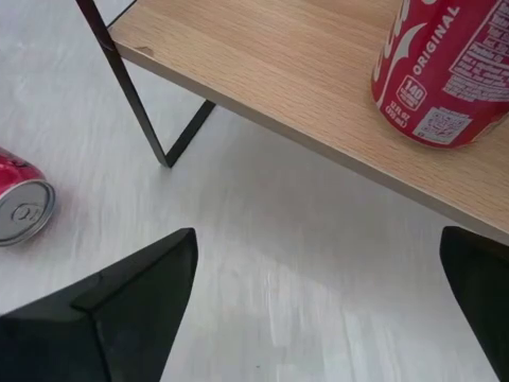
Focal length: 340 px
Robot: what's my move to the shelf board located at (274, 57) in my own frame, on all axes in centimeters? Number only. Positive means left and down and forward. [1.9, -5.8, 9.7]
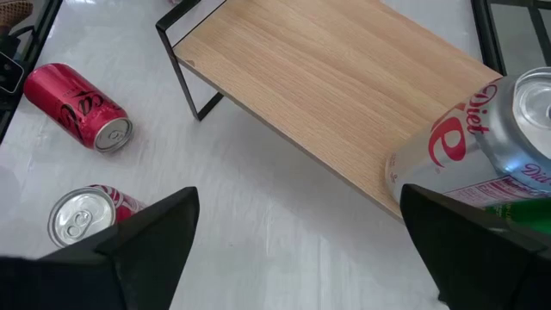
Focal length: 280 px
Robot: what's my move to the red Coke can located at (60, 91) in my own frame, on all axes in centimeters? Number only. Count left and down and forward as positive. [26.7, -1.1, 23.9]
